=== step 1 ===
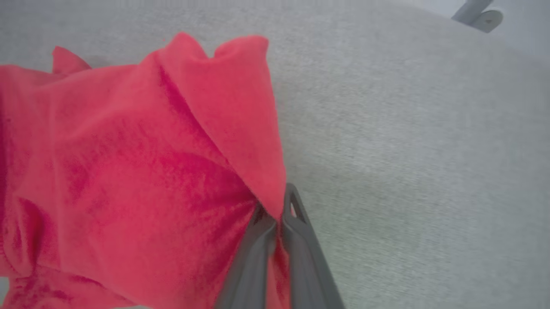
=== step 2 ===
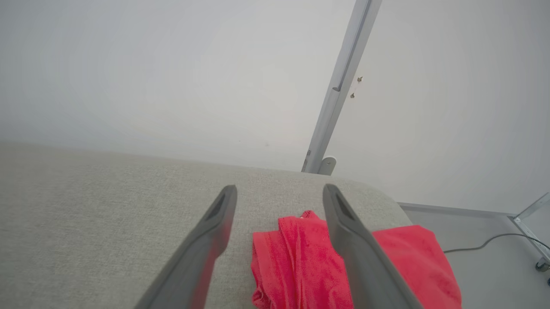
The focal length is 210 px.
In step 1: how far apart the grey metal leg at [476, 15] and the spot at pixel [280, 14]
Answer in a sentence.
The distance of the grey metal leg at [476, 15] from the spot at pixel [280, 14] is about 43.1 cm.
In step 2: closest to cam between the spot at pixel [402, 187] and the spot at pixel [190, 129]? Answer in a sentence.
Between the spot at pixel [402, 187] and the spot at pixel [190, 129], the one that comes first in depth is the spot at pixel [190, 129].
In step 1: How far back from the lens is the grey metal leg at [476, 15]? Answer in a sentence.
The range from the camera to the grey metal leg at [476, 15] is 37.2 cm.
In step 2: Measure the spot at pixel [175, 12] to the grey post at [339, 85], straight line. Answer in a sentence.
From the spot at pixel [175, 12] to the grey post at [339, 85] it is 36.3 cm.
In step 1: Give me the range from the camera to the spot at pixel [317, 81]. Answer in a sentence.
Seen from the camera, the spot at pixel [317, 81] lies at a depth of 18.1 cm.
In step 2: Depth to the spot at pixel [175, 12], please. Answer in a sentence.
The spot at pixel [175, 12] is at a depth of 34.2 cm.
